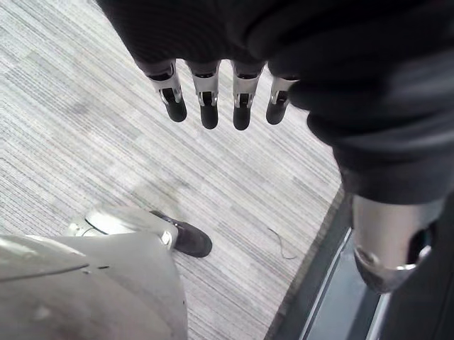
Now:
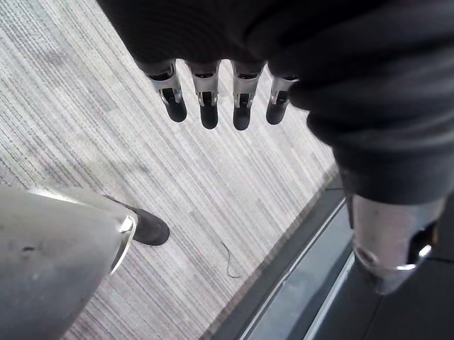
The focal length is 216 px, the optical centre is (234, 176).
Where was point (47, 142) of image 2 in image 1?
[96, 179]
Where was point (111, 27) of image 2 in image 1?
[115, 65]
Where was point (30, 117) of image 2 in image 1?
[78, 163]
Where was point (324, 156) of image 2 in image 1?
hidden
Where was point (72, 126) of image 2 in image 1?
[111, 160]
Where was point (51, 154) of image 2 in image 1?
[102, 188]
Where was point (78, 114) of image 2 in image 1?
[112, 149]
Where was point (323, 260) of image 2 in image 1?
hidden
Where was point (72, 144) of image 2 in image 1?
[116, 176]
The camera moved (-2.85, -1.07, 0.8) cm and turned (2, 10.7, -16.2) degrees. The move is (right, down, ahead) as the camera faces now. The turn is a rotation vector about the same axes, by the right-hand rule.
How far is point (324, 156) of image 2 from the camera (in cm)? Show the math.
In image 1: hidden, so can't triangulate
Depth by eye ≈ 80.3 cm
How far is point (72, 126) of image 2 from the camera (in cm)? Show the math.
In image 1: (111, 160)
Lens distortion: small
Without the rotation = (111, 160) rotated by (-2, -10.7, 16.2) degrees = (62, 122)
Disparity in x = 62 − 72 = -10 px
Pixels from centre = 62 − 234 = -172 px
Depth = (focal length × move right − pixels from centre × move ahead) ÷ disparity = (216 × (-2.85) − (-172) × 0.8) ÷ (-10) = (-615.6 − (-137.6)) ÷ (-10) = -478 ÷ (-10) = 47.8 cm
